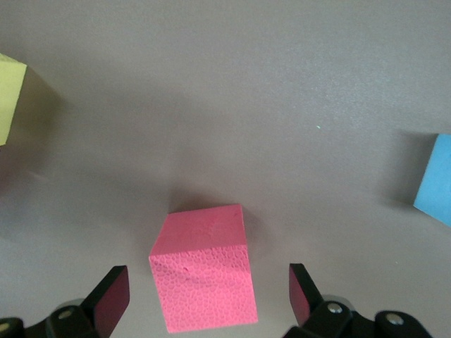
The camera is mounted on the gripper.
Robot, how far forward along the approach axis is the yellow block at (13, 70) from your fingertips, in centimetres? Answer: 3.0 cm
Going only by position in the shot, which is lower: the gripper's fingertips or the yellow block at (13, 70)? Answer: The gripper's fingertips
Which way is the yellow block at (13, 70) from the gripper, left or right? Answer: Left
